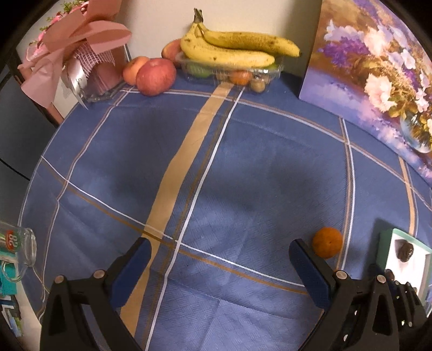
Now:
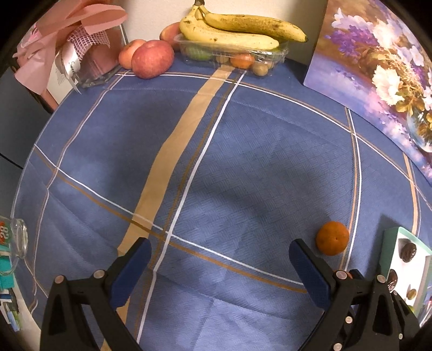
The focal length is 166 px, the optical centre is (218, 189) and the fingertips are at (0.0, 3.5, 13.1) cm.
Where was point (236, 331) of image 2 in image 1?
[240, 330]
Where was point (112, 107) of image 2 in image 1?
[119, 124]
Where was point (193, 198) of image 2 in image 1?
[199, 211]
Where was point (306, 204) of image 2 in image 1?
[301, 213]
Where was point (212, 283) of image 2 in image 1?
[217, 286]
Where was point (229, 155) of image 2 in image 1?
[230, 170]
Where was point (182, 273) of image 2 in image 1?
[190, 277]
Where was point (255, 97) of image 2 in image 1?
[253, 114]
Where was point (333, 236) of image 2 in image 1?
[327, 241]
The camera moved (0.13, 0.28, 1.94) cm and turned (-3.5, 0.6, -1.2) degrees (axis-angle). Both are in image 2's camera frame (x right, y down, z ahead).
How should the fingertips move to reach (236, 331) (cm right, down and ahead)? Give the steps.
Same point in image 1: (240, 330)
Lens distortion: noticeable, but triangulation still works here
With the camera's turn undone = (240, 330) rotated by (3.5, -0.6, 1.2) degrees = (235, 314)
Shift in y = 314 - 331 = -17 px
Pixels from centre = 314 - 189 = 125 px
Depth = (focal length · move down - pixels from centre · move ahead) / shift = (166 · 0.28 - 125 · 1.94) / (-17) = (46.48 - 242.5) / (-17) = -196.02 / (-17) = 11.5 cm
Right of the camera ≈ 1.8 cm
Down from the camera ≈ 13.5 cm
Offset = (right, down, depth) - fingertips = (1.8, 13.5, 11.5) - (0.0, 3.5, 13.1) = (1.8, 10.0, -1.6) cm
Would closing now pinch that exact spot? no
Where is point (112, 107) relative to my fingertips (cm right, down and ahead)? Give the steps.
Same point in image 1: (119, 124)
Lens distortion: too large to triangulate
Depth ≈ 20.6 cm
Right of the camera ≈ -17.2 cm
Down from the camera ≈ -13.4 cm
Offset = (right, down, depth) - fingertips = (-17.2, -13.4, 20.6) - (0.0, 3.5, 13.1) = (-17.2, -16.9, 7.5) cm
Would closing now pinch that exact spot? no
